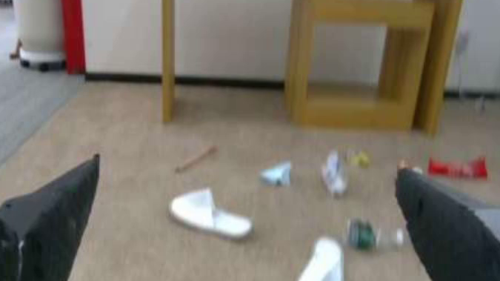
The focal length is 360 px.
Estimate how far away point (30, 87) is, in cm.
198.6
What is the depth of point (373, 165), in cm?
140.1
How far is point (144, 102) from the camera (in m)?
1.875
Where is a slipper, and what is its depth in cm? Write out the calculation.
Position in the image: (193, 209)
Endpoints: (173, 198), (251, 225)
Span in pixels = √((251 − 173)² + (225 − 198)²) = 83 px
Actual span ≈ 23.3 cm
Depth = focal length × actual span / span in pixels = 360 × 23.3 / 83 = 101.1 cm
